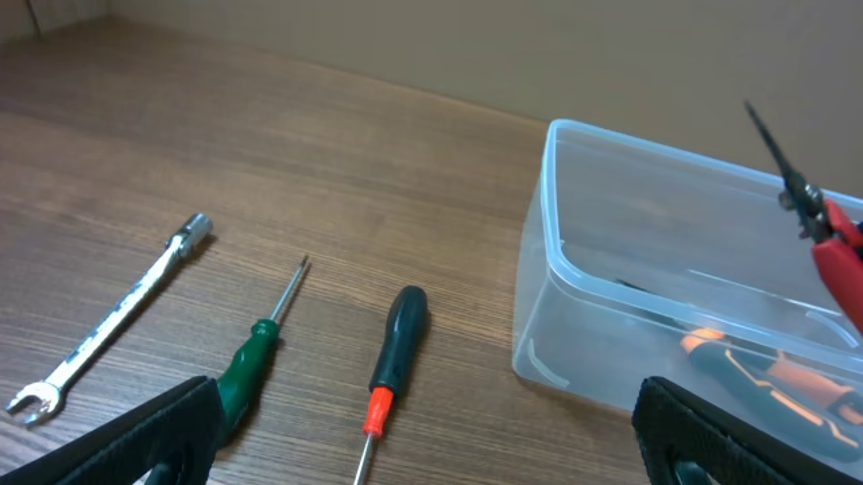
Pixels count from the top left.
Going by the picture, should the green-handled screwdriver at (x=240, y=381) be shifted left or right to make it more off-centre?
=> left
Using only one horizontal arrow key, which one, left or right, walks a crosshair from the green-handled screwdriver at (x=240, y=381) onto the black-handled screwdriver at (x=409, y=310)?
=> right
